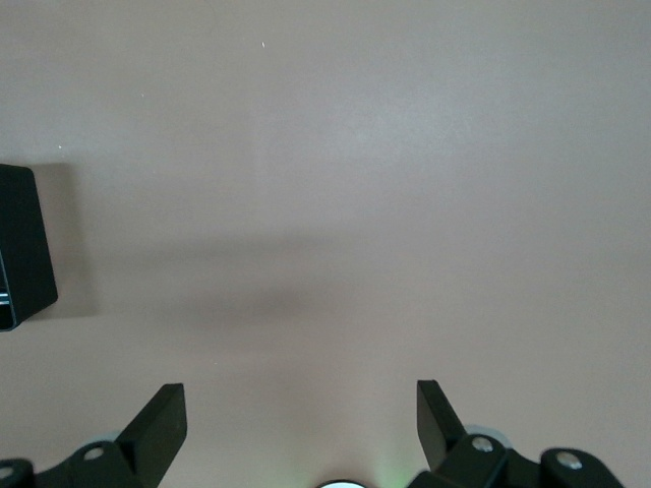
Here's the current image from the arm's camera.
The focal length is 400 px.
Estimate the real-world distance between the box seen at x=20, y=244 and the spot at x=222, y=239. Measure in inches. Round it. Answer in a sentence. The estimated distance from the spot at x=222, y=239 to the box seen at x=20, y=244 is 11 in.
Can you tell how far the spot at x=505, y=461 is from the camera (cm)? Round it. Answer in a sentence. The spot at x=505, y=461 has a depth from the camera of 10 cm.
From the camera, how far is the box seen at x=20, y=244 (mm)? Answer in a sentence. The camera sees the box seen at x=20, y=244 at a depth of 562 mm.
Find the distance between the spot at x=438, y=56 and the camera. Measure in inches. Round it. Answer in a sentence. The distance between the lens and the spot at x=438, y=56 is 22 in.
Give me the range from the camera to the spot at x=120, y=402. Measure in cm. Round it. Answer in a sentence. Relative to the camera, the spot at x=120, y=402 sits at a depth of 68 cm.
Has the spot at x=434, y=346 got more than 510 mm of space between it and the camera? yes
